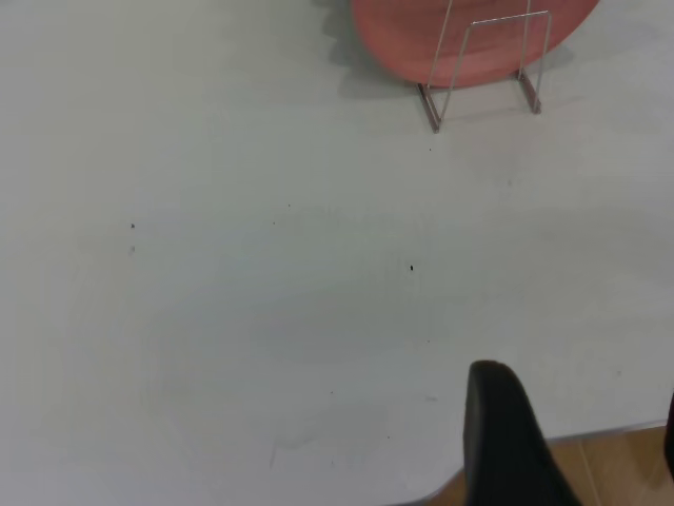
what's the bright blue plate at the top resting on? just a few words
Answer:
the plate's pinkish-red, on a wire stand
What is the distance between the camera and the wooden floor at pixel (611, 468) in cm?
Answer:
41.5
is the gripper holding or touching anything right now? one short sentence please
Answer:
no, the gripper isn't holding or touching anything.
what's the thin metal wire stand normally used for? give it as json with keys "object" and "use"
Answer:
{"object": "wire stand", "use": "propping up a plate or dish for display"}
